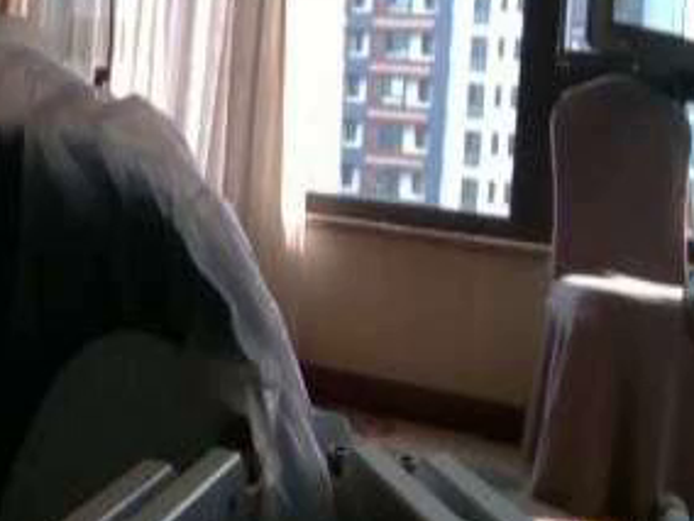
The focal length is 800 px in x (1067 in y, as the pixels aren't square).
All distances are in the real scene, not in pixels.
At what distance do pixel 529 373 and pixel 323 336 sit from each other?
0.644 m

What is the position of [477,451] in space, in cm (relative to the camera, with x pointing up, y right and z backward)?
(-40.5, 36.2, -239.9)

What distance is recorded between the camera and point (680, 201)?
2.450 m

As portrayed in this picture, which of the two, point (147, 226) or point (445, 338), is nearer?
point (147, 226)

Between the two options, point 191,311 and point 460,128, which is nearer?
point 191,311

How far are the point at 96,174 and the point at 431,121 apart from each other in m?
2.636

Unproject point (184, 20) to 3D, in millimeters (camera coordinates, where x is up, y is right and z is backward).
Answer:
(650, -590, -2791)

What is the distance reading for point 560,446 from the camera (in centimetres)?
202.3

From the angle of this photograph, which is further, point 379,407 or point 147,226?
point 379,407

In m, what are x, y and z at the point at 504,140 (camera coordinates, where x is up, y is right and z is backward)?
(0.306, 0.516, -2.760)

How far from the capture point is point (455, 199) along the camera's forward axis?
279.3cm

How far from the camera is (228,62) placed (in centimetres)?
272.6

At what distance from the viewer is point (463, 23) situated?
279.2 cm

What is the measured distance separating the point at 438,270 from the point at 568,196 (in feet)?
1.385

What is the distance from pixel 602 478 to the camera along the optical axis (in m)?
2.002

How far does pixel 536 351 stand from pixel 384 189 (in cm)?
66.0

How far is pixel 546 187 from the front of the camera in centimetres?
272.4

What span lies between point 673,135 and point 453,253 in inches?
26.74

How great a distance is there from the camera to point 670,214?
8.026ft

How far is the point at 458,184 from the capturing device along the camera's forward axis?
2.792 m

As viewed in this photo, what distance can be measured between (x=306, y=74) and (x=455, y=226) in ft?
2.088
